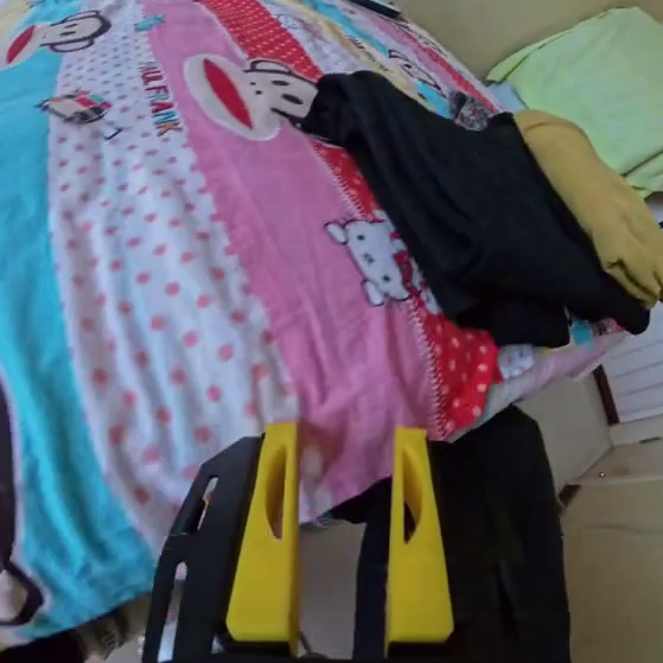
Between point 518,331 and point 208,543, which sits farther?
point 518,331

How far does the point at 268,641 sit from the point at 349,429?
0.12m

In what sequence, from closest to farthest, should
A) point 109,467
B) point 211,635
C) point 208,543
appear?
point 211,635 < point 208,543 < point 109,467

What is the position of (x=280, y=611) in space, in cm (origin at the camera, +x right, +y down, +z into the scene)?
(-1.2, 5.6, 5.1)

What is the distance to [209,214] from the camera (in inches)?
7.37

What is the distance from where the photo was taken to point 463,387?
0.22m

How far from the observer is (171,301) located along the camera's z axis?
15.4 cm

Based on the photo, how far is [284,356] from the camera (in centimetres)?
16.3

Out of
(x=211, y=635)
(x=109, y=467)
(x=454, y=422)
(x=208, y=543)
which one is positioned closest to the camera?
(x=211, y=635)

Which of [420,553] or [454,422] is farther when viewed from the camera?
[454,422]

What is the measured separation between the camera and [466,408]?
220mm

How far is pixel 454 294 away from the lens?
0.22 m

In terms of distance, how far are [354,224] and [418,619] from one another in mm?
221

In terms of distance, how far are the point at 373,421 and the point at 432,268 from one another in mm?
118

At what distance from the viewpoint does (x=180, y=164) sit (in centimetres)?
20.4

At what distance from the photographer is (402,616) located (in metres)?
0.05

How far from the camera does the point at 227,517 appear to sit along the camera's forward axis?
74mm

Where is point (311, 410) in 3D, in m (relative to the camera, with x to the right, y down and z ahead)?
(-0.010, 0.038, 0.159)

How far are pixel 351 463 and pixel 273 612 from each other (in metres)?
0.12

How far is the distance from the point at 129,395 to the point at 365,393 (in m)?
0.12

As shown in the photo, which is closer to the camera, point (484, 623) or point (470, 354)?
point (484, 623)

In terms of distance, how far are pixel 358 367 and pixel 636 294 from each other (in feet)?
1.25

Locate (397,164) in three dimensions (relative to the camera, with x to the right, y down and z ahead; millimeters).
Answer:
(47, -129, 242)
